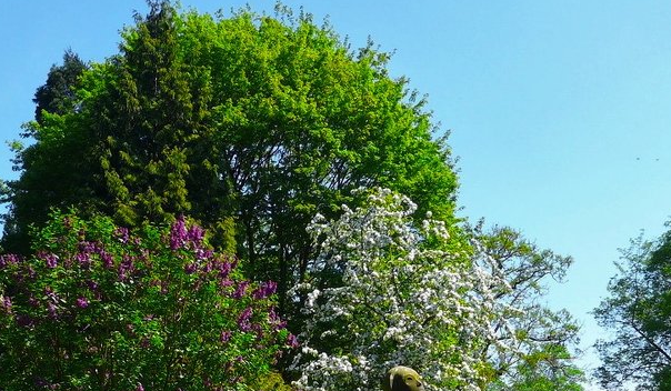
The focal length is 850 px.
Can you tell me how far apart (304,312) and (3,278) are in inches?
453

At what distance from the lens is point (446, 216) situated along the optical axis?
24120 millimetres

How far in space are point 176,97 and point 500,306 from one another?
31.3 ft

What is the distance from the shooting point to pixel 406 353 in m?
18.5

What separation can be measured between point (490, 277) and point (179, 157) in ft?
26.6

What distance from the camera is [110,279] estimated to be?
9.73 m

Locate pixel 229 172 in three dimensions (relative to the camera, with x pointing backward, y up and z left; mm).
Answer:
(-23760, 636, 3002)

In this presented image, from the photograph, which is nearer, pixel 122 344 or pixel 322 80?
pixel 122 344

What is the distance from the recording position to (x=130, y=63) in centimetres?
2156

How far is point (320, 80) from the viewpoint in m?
24.7

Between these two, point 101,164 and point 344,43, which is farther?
point 344,43

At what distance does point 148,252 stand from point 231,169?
1412 centimetres

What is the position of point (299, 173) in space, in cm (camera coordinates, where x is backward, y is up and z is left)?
(-2312, 58, 101)

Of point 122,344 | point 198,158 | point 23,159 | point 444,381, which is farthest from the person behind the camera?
point 23,159

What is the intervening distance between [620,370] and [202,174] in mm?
17035

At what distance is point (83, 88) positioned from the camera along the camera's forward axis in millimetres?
25469

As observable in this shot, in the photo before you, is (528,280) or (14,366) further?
(528,280)

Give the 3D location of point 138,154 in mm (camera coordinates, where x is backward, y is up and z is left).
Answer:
(-20916, 1016, 4933)

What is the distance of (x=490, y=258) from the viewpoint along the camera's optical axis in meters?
24.1

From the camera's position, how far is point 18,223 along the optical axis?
23.5m

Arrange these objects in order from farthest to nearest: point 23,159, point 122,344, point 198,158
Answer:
point 23,159 > point 198,158 > point 122,344

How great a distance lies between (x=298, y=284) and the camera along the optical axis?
2098 centimetres

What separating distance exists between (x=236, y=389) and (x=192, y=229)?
2.12 m
